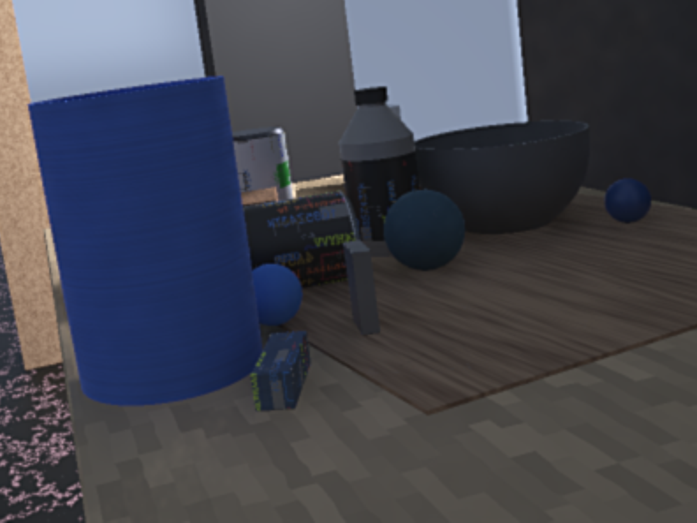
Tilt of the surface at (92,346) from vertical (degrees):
1
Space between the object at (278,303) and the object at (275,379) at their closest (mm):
60
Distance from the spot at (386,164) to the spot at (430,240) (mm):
108
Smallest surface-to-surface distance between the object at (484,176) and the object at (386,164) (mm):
7
